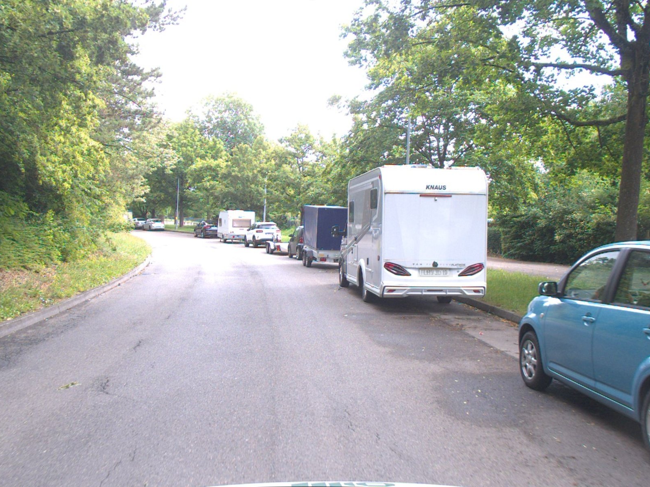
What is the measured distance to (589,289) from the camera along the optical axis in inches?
248

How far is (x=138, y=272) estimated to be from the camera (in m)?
22.3

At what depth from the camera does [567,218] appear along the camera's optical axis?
3156 centimetres

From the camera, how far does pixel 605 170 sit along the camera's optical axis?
18.2 m

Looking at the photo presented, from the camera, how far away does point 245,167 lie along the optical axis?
60.9m

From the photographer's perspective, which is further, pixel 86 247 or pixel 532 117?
pixel 86 247

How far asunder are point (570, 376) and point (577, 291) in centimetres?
77

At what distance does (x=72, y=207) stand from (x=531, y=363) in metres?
17.7

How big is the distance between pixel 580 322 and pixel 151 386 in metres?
4.08

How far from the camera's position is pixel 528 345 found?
22.9ft

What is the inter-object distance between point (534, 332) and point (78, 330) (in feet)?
22.1

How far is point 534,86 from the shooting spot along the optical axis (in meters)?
17.3

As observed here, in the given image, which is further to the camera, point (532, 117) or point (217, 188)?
point (217, 188)

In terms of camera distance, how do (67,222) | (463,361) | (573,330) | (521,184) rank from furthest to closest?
(521,184) > (67,222) > (463,361) > (573,330)

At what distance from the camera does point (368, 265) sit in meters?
14.6

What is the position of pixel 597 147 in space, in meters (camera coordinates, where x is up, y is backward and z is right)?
(2.36, -17.15, 7.05)

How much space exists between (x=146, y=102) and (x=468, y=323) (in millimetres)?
19639

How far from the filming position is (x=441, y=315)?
40.9 feet

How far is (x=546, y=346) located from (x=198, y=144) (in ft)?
249

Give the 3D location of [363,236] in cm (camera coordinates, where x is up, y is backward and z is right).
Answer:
(14, -1484, 88)

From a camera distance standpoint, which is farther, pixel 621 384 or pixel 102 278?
pixel 102 278

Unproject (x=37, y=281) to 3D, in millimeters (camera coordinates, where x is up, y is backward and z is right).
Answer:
(-782, -14050, -6231)

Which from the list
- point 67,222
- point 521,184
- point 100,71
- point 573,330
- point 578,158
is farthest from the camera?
point 521,184
